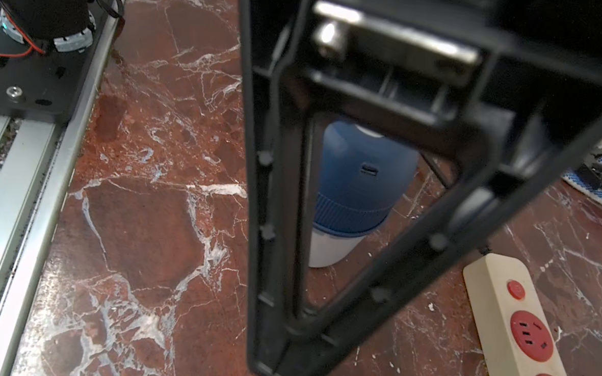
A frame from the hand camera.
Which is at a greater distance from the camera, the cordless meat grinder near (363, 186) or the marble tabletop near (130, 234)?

The marble tabletop.

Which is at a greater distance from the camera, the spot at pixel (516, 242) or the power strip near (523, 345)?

The spot at pixel (516, 242).

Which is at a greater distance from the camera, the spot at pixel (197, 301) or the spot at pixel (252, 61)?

The spot at pixel (197, 301).

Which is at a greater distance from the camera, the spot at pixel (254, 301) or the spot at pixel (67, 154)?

The spot at pixel (67, 154).

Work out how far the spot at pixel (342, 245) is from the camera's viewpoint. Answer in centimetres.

About 23.6 centimetres.

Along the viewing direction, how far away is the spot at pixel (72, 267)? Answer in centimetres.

About 21.5 centimetres.

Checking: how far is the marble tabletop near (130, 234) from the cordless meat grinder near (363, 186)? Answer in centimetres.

About 16.6 centimetres.

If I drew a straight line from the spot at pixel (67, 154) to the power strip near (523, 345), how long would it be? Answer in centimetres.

About 37.2 centimetres.

